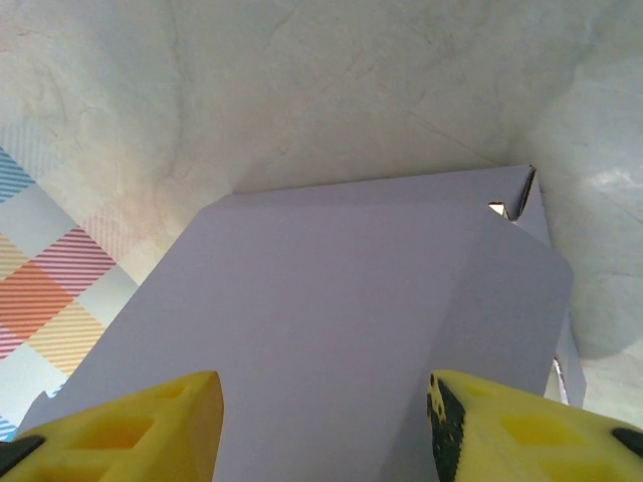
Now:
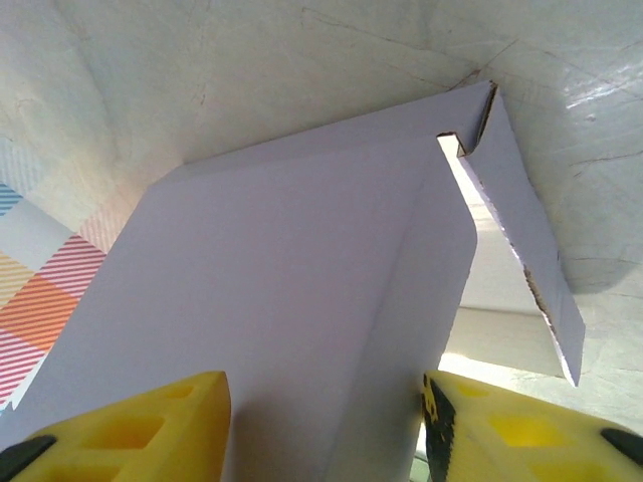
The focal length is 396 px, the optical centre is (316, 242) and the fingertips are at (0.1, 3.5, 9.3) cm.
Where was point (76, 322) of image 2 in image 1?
[117, 330]
